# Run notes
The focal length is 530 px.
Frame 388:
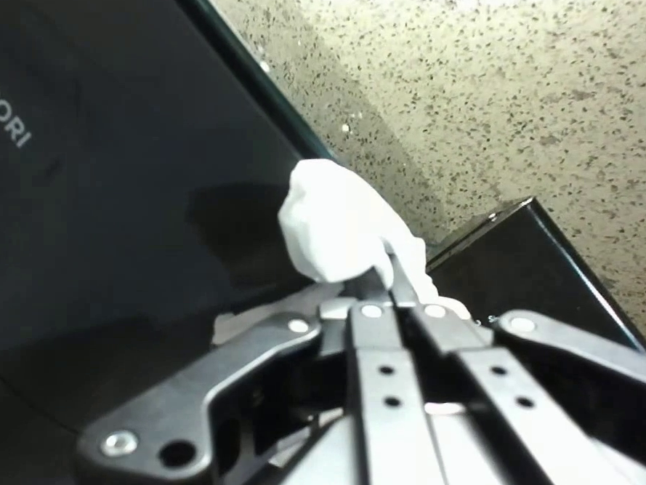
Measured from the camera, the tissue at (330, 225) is 5.8 inches away.
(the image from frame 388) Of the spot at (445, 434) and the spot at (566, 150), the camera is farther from the spot at (566, 150).
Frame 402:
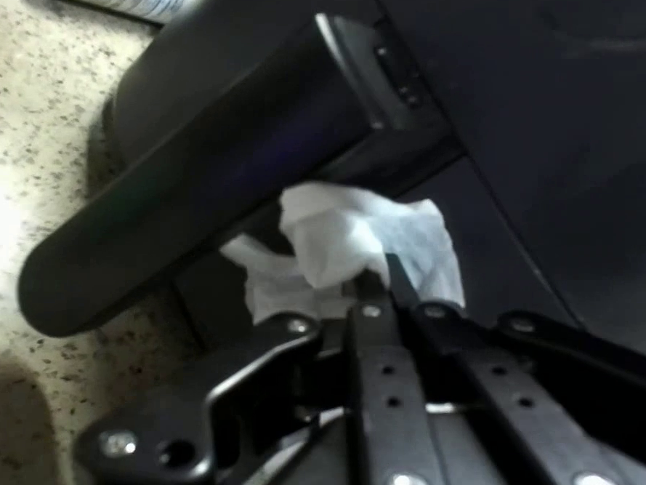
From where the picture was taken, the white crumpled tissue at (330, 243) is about 5.9 inches away.
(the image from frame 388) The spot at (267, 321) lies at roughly 4.8 inches from the camera.
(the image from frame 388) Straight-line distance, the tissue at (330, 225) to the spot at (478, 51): 11.5 inches.
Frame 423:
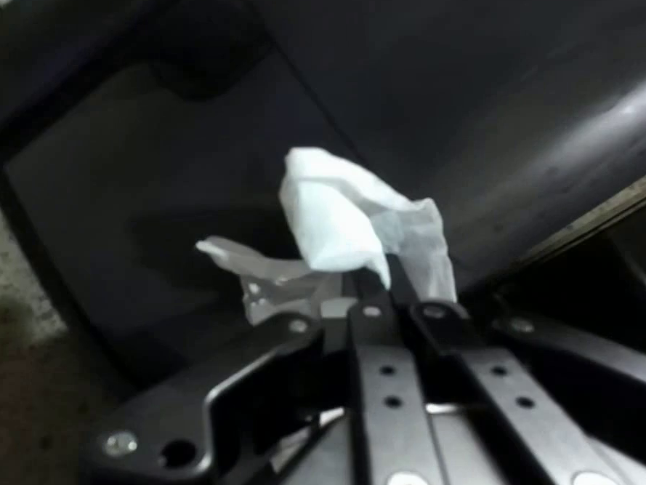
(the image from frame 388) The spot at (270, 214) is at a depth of 6.2 inches.
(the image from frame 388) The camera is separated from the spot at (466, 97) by 15.4 inches.
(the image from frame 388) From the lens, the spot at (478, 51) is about 15.2 inches away.
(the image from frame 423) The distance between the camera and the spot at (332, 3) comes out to 6.9 inches.
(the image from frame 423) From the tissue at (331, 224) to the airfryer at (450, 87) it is 2.4 inches.
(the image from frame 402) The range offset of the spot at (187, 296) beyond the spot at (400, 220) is 2.5 inches.
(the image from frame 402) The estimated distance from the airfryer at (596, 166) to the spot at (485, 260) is 1.5 inches.
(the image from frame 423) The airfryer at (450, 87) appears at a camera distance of 6.7 inches.
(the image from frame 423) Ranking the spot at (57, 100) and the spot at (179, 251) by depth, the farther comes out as the spot at (179, 251).
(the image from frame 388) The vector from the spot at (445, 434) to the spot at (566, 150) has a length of 13.5 inches.
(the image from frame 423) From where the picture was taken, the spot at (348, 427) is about 3.4 inches away.
